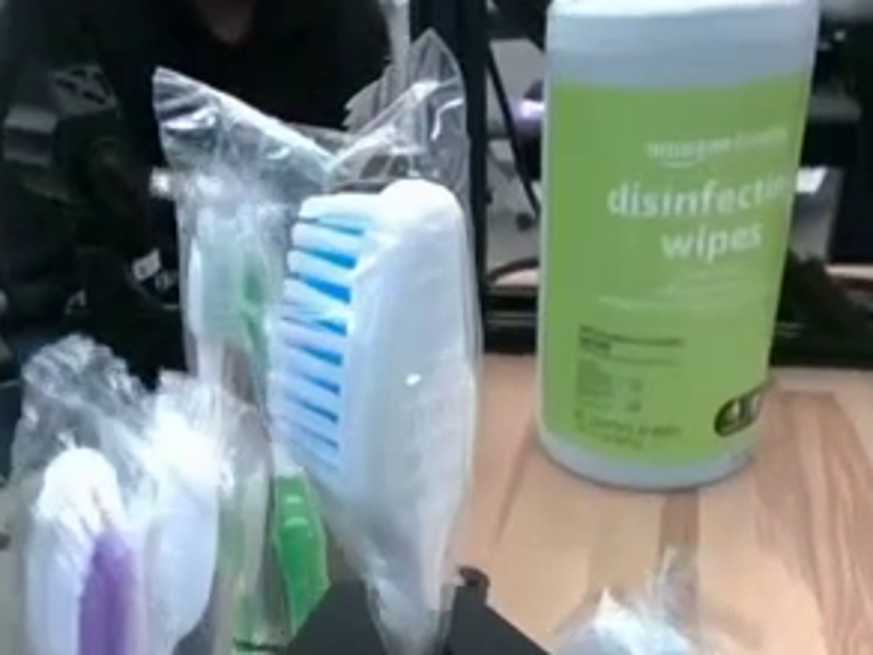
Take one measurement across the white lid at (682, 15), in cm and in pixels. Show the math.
Real size ≈ 10.1 cm
Opposite edges: (547, 24), (816, 7)
Size in the image = √((816 - 547)² + (24 - 7)²) = 270 px
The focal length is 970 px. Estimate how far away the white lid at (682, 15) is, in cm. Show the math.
Depth = focal length · real size / size in the image = 970 · 10.1 / 270 = 36.3 cm
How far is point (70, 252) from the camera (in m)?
0.684
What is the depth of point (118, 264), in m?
0.676
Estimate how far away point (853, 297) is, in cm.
54.0
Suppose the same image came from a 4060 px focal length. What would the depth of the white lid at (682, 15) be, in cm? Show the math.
Depth = focal length · real size / size in the image = 4060 · 10.1 / 270 = 151.9 cm
